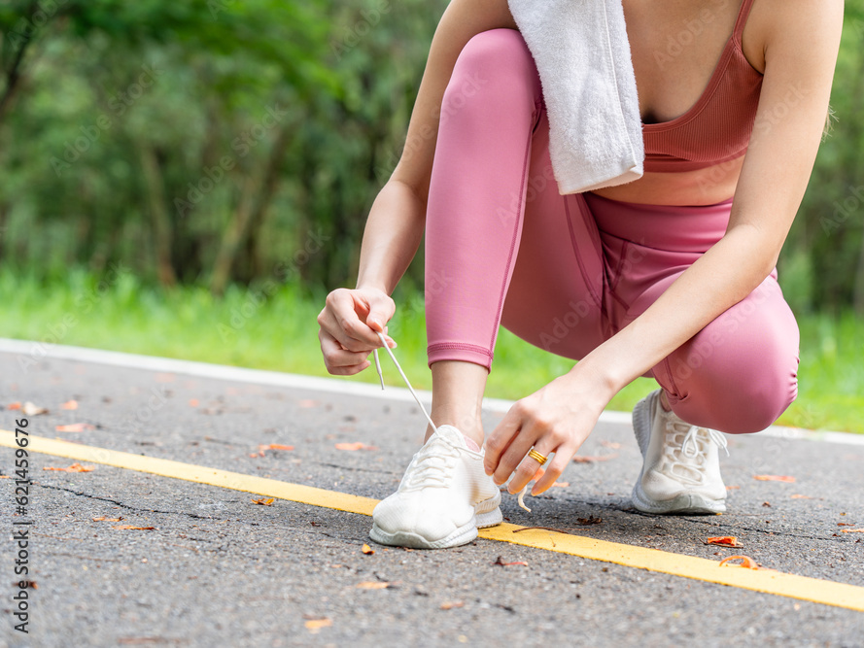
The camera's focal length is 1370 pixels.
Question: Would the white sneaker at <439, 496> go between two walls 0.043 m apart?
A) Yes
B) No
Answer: B) No

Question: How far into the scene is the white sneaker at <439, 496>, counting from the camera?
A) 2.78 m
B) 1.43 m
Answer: B) 1.43 m

